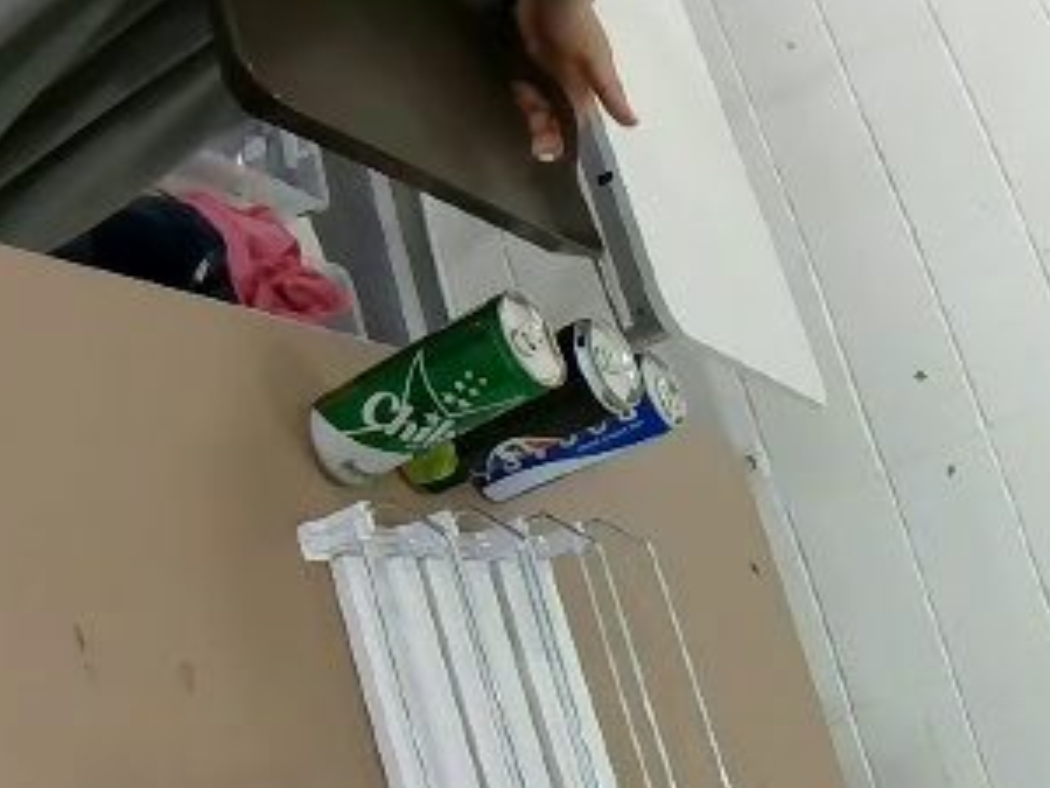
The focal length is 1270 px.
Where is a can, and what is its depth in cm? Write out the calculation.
Pixel: (484, 362)
Edge pixels: (409, 347), (453, 434)
Size in pixels = sqrt((453 - 409)**2 + (434 - 347)**2) = 97 px
Real size ~ 4.7 cm
Distance from the camera = focal length * real size / size in pixels = 1270 * 4.7 / 97 = 61.5 cm
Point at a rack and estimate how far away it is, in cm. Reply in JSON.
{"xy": [523, 649], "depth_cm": 73.2}
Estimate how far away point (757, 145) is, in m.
2.293
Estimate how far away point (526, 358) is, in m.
0.585
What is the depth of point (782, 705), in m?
1.114
